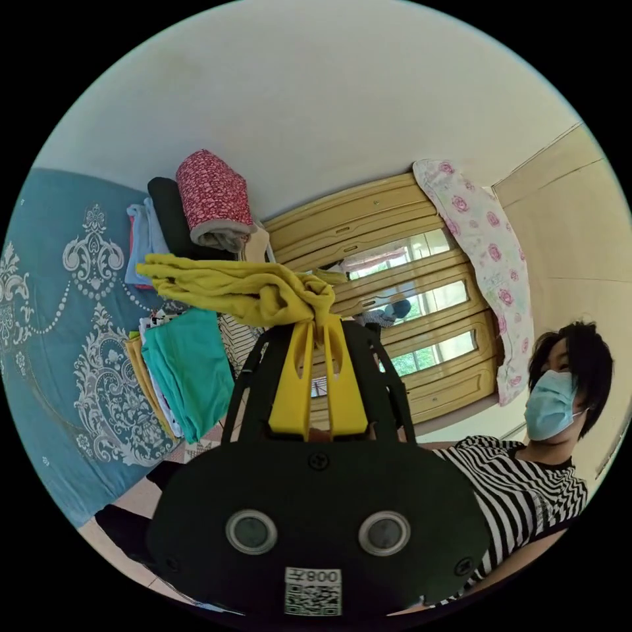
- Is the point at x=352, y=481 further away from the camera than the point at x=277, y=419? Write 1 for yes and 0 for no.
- 0
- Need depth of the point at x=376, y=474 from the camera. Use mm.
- 42 mm
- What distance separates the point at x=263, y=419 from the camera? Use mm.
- 62 mm
